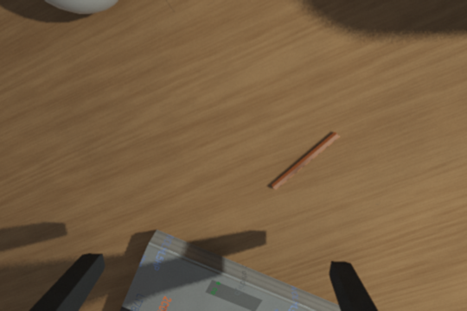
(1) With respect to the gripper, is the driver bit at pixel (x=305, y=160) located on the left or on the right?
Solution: right
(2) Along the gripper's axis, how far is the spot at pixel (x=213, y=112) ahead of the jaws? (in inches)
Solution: 1.3 inches
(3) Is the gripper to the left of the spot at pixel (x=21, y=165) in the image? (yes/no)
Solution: no
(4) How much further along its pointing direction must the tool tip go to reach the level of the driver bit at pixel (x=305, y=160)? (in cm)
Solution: 2.8 centimetres
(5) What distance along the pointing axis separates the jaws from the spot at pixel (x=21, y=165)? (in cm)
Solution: 3.3 centimetres
